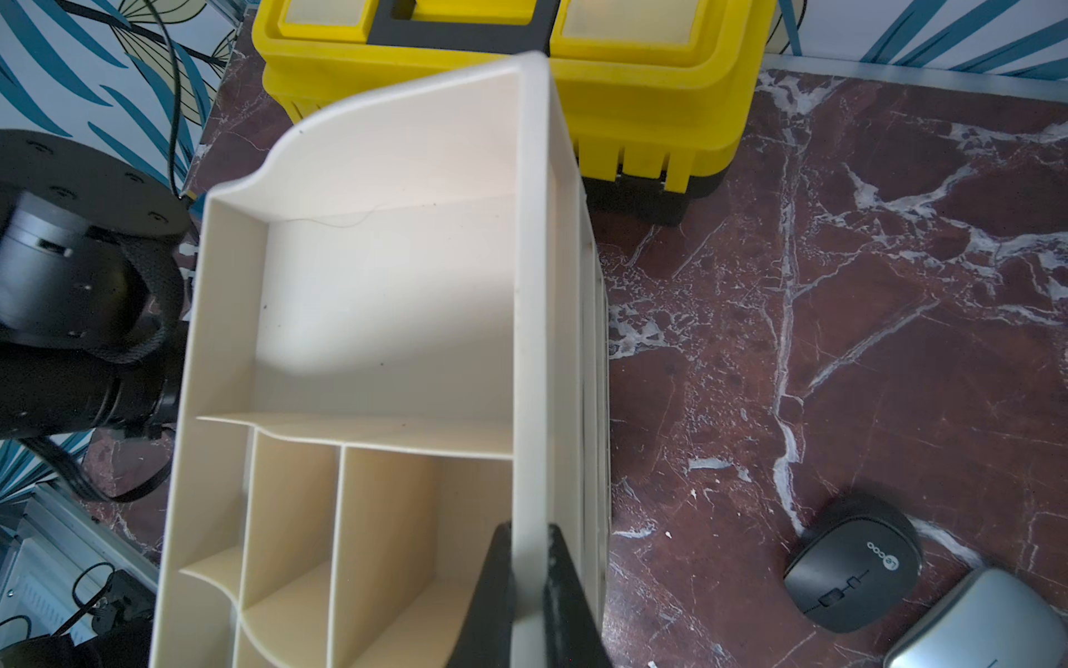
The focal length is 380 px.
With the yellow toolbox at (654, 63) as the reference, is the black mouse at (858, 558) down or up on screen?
down
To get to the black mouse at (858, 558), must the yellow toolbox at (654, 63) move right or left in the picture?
right
